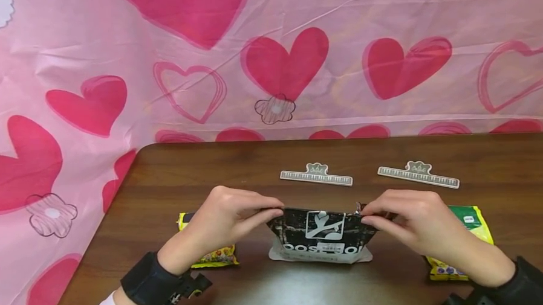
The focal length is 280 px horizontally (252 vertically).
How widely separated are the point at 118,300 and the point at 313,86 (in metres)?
0.503

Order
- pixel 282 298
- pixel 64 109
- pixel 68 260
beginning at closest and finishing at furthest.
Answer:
pixel 282 298
pixel 68 260
pixel 64 109

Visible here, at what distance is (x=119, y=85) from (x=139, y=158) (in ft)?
0.689

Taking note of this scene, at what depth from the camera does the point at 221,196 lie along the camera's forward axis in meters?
0.329

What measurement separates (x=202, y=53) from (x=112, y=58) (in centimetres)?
15.4

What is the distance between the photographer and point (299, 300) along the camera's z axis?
0.416m

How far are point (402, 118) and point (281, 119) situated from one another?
263 millimetres

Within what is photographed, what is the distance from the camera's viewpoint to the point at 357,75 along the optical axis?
564 mm

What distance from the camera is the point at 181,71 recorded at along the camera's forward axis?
55.4 cm

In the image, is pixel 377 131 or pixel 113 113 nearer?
pixel 113 113

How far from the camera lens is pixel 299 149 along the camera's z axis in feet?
2.198

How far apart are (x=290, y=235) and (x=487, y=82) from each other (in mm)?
510

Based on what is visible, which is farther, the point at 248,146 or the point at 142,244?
the point at 248,146

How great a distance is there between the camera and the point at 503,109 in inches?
24.22

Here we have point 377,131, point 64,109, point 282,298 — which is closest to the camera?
point 282,298

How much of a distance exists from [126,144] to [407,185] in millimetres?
595

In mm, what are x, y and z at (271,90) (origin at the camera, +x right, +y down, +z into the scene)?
(-1, -136, 577)

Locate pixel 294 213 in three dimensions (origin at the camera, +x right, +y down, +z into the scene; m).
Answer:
(0.032, 0.092, 0.379)

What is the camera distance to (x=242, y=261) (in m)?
0.478

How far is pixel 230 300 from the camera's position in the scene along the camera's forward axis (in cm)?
42.0

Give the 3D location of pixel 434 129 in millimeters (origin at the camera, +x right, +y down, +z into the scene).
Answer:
(373, -57, 660)

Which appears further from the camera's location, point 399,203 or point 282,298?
point 282,298

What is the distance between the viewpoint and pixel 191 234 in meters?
0.332
